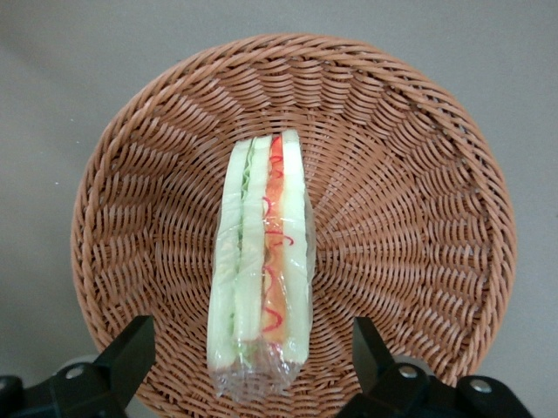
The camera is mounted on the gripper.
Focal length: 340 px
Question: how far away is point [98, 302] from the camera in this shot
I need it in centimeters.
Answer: approx. 24 centimeters

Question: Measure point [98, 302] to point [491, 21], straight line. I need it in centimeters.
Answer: approx. 35 centimeters

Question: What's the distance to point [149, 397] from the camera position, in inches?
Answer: approx. 10 inches

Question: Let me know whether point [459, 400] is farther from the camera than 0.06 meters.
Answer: yep

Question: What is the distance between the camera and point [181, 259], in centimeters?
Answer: approx. 27 centimeters

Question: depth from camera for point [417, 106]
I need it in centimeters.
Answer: approx. 21 centimeters

